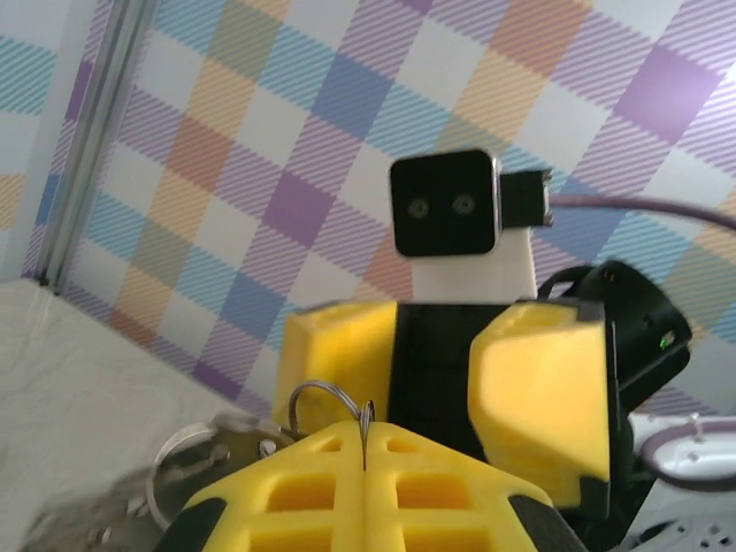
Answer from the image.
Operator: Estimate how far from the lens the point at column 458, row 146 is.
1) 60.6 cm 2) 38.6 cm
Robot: 1
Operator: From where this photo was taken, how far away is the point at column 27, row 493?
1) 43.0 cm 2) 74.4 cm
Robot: 1
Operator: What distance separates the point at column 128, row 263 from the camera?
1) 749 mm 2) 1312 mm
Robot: 1
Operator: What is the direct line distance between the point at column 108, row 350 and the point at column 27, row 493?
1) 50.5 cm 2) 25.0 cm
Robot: 2
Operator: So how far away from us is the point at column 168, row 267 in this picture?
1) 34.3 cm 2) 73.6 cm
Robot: 2
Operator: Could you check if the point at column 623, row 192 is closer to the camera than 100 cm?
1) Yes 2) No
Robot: 1
